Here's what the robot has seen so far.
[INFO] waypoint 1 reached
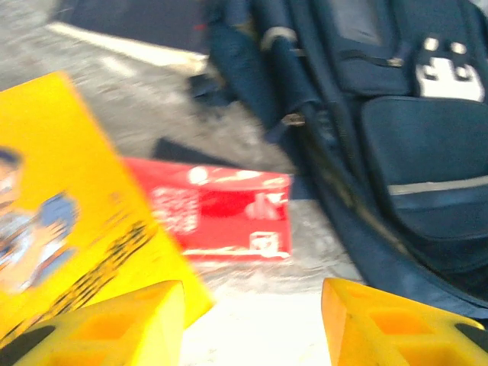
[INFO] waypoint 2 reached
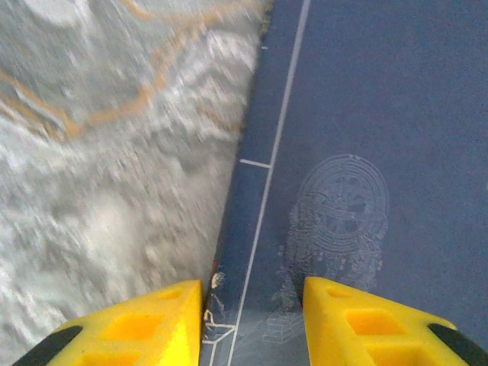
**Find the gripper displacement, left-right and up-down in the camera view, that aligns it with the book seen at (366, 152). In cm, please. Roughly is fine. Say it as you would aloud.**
four centimetres right, four centimetres up

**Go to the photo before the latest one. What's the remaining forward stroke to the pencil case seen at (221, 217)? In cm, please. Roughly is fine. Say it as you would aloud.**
fifteen centimetres

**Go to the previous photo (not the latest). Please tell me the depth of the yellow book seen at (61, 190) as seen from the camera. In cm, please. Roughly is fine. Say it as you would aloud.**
twenty-one centimetres

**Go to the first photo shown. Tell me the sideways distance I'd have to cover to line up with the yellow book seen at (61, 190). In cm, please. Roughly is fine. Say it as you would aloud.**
thirteen centimetres left

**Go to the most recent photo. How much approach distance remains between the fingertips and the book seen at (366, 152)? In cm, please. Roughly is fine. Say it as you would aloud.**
two centimetres

